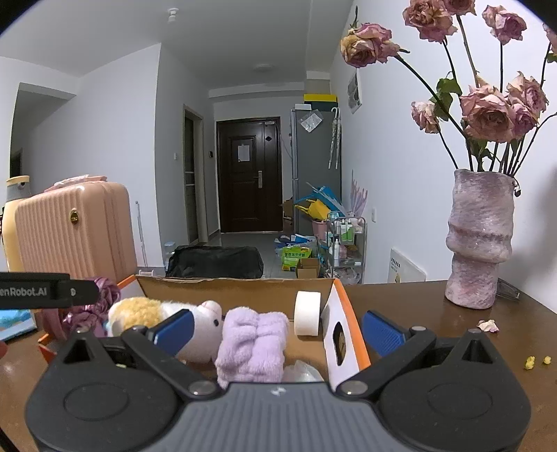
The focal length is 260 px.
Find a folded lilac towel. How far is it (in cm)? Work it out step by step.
Position in the image: (252, 344)
Edges: (219, 345), (284, 352)
Apparent size = √((284 − 219)² + (352 − 345)²) = 65 px
Actual size ≈ 4.9 cm
Depth = focal length × actual size / apparent size = 260 × 4.9 / 65 = 19.6 cm
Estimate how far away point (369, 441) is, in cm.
3.8
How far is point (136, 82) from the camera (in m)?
2.13
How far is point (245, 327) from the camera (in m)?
0.21
